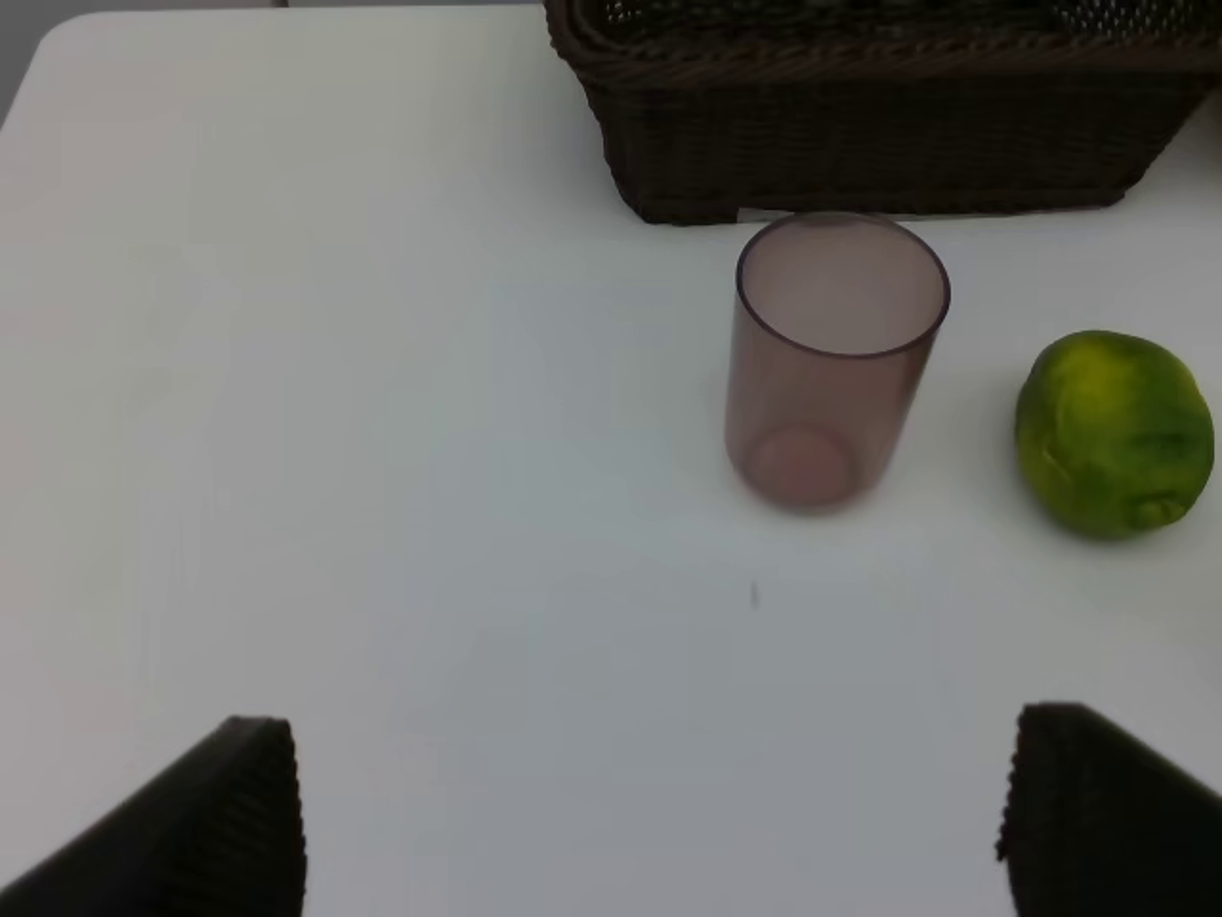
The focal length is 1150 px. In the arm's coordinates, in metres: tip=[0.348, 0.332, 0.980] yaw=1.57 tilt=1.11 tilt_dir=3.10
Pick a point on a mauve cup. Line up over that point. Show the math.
Mauve cup: pixel (835, 365)
Going straight down, the gripper lands: below the image
Gap right in the image ≈ 0.075 m
Gap up in the image ≈ 0.197 m
Image right, in the arm's axes = (cos(yaw), sin(yaw)) = (cos(1.57), sin(1.57)) = (0.001, 1.000)
Image up, in the arm's axes = (-sin(yaw), cos(yaw)) = (-1.000, 0.001)
Move = gap right · image right + gap up · image up = 0.075 · (0.001, 1.000) + 0.197 · (-1.000, 0.001) = (-0.197, 0.075) m
Target = tip + move = (0.348, 0.332) + (-0.197, 0.075) = (0.151, 0.407) m
Distance to move = √((-0.197)² + 0.075²) = 0.211 m
Lined up to begin with (within 0.02 m)? 0.211 ≥ 0.02, so no
